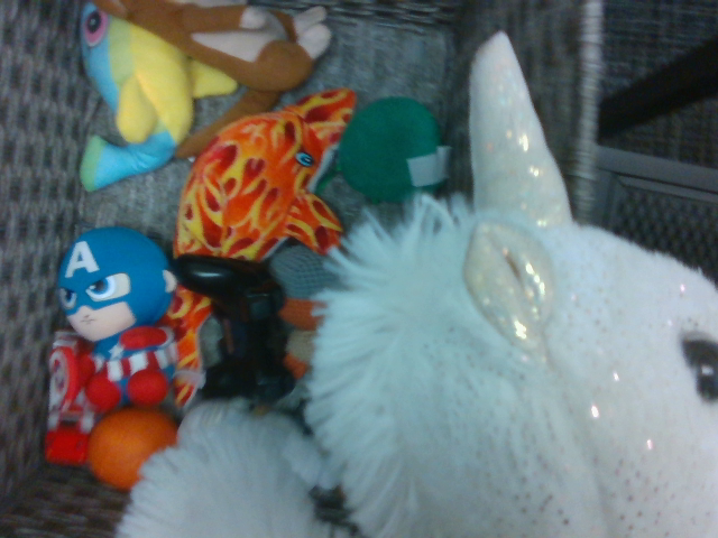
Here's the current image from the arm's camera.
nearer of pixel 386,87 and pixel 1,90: pixel 1,90
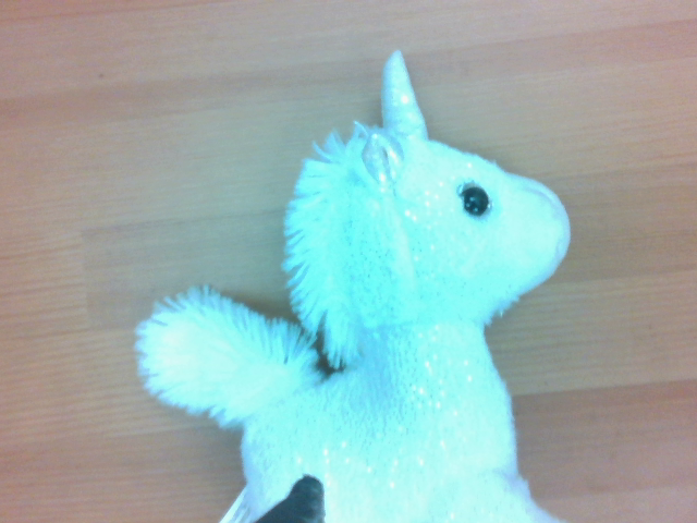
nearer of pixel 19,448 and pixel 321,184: pixel 321,184
